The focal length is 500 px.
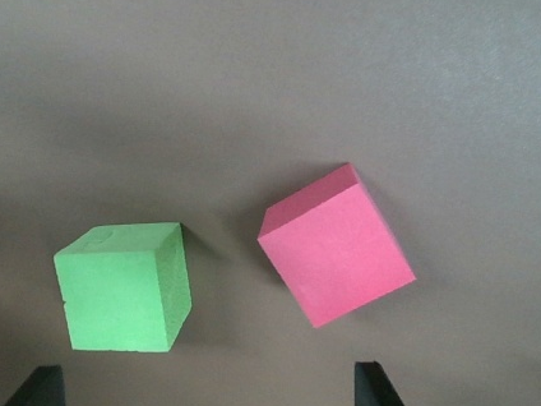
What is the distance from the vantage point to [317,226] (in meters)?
0.255

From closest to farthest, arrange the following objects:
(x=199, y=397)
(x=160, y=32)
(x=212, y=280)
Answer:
(x=160, y=32), (x=212, y=280), (x=199, y=397)

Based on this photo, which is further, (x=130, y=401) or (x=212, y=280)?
(x=130, y=401)

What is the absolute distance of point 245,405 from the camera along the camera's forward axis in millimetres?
349

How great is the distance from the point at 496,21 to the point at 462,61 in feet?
0.091

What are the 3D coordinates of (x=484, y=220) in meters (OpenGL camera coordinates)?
(0.129, -0.010, -0.306)

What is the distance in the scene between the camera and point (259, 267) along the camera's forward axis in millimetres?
324

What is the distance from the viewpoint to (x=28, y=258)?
1.103 feet

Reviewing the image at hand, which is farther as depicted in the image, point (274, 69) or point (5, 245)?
point (5, 245)

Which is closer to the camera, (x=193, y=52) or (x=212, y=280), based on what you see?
(x=193, y=52)

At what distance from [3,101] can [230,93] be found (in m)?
0.151

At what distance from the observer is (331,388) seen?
0.341 m

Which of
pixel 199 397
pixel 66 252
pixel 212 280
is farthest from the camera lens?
pixel 199 397

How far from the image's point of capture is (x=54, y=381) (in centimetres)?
14.0

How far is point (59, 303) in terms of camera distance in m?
0.342

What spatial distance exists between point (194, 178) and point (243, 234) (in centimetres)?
4.8

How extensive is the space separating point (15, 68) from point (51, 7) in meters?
0.046

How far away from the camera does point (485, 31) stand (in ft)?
0.922

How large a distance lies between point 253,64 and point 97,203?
0.449 ft

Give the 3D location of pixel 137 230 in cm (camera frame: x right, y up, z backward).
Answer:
(-8.4, -1.7, -30.8)

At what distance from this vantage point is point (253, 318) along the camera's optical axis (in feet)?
1.093

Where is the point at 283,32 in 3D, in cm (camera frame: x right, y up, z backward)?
(0.8, 10.0, -28.9)

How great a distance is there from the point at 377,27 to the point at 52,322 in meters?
0.293
